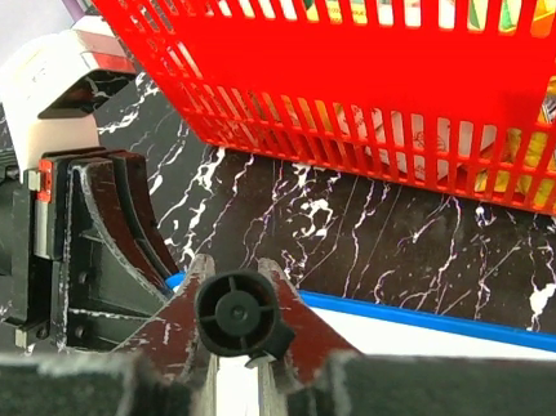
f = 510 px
1. Guess how far the point at (305, 124) is from the lens.
Close to 0.421 m.
2. What's the camera's distance to the point at (210, 88)?
About 0.433 m from the camera.
3. What's the depth of the point at (134, 95) in this frame?
Roughly 0.635 m.
4. What's the range from the camera to the point at (288, 242)?
Depth: 0.451 m.
5. How much is the distance from the point at (305, 124) to the point at (379, 168)?
Around 0.075 m, point to point.
6. Depth estimate for the point at (494, 281), please.
Roughly 0.387 m.
7. Estimate how far from the lens the point at (379, 168) is.
Looks like 0.435 m.
8. What is the distance between the camera and the point at (324, 350)?
I'd estimate 0.084 m.
